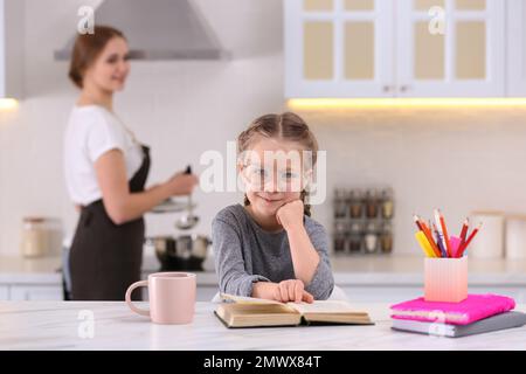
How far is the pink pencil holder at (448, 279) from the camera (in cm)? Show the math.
Edges: (446, 258), (446, 302)
Physical span across the view ~ 7.8 cm
Span in pixels = 302 - 258 = 44 px
Focal length ~ 840 px
Distance from the camera = focal length * physical span / span in pixels = 840 * 7.8 / 44 = 148.9 cm
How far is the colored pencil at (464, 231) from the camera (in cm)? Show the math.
Edges: (467, 218), (461, 244)
Physical span across the view ~ 4.8 cm
Span in pixels = sqrt((467 - 461)**2 + (244 - 218)**2) = 27 px
Distance from the camera = focal length * physical span / span in pixels = 840 * 4.8 / 27 = 149.3 cm
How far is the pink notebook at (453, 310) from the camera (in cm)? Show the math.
Edges: (390, 314), (515, 306)
Physical span across the view ~ 20.7 cm
Span in pixels = sqrt((515 - 390)**2 + (314 - 306)**2) = 125 px
Distance from the camera = focal length * physical span / span in pixels = 840 * 20.7 / 125 = 139.1 cm
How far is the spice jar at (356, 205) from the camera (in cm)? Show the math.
Edges: (356, 189), (356, 218)
Physical span across the view ~ 12.7 cm
Span in pixels = 218 - 189 = 29 px
Distance from the camera = focal length * physical span / span in pixels = 840 * 12.7 / 29 = 367.9 cm
